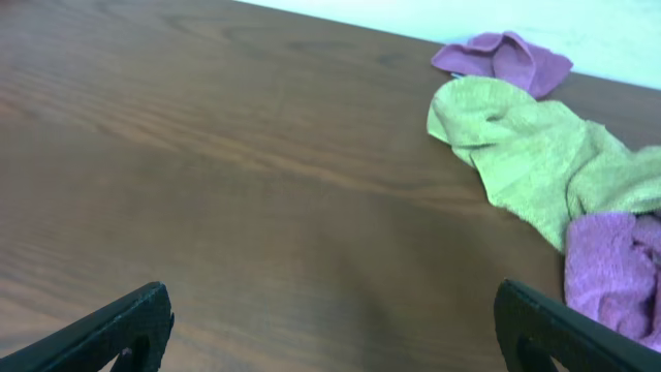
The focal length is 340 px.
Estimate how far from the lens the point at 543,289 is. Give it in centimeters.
30.2
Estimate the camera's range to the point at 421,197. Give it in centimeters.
35.1
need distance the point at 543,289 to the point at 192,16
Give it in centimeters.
58.6
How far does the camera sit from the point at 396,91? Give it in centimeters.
46.2
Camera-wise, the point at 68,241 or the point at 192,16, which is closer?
point at 68,241
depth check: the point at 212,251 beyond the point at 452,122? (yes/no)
No
